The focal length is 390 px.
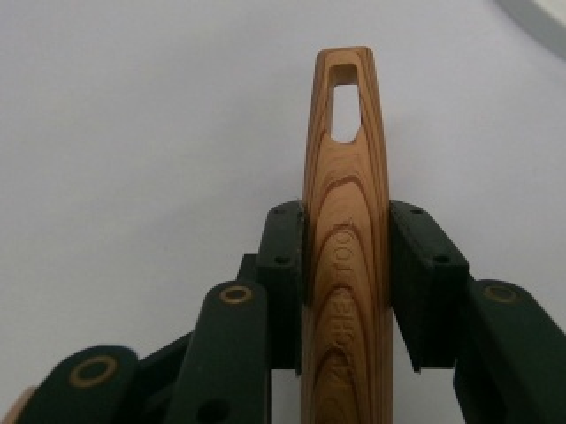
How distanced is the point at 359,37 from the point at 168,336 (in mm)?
139

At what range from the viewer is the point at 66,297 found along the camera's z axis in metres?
0.14

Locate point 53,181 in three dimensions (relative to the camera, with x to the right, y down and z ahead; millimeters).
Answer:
(-88, -12, 152)

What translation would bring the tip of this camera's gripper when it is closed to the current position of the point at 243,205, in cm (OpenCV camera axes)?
(-3.1, -1.0, 3.1)

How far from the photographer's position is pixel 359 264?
86 millimetres

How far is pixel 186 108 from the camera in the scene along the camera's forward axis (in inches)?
6.16

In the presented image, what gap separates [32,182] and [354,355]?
0.455 feet

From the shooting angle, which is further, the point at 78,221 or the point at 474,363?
the point at 78,221

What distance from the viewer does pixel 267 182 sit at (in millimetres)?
146

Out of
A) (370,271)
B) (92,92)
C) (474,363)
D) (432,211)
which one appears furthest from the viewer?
(92,92)

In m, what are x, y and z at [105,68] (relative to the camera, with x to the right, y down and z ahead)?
(-0.074, -0.060, 0.164)

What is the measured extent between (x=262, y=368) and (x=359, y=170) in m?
0.06

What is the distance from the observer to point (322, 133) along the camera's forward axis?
0.317 ft

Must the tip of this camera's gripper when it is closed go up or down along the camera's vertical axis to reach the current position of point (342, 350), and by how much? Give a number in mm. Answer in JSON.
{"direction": "down", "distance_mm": 22}

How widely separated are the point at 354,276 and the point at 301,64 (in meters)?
0.11

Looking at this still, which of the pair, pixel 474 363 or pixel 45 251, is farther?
pixel 45 251

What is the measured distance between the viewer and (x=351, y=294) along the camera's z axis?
0.276 ft

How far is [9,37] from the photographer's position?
17.2 centimetres

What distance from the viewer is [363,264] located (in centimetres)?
8.7

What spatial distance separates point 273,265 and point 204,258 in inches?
2.75

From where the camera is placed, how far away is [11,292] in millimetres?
141

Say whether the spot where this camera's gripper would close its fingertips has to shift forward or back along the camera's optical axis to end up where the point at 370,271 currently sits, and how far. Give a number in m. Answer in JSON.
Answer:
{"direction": "back", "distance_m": 0.026}

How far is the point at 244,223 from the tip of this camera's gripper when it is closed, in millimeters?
42

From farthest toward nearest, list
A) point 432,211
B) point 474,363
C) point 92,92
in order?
1. point 92,92
2. point 432,211
3. point 474,363

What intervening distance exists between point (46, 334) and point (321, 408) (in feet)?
0.35

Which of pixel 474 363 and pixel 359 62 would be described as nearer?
pixel 474 363

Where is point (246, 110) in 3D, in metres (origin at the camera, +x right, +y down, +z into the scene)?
(-0.014, -0.041, 0.154)
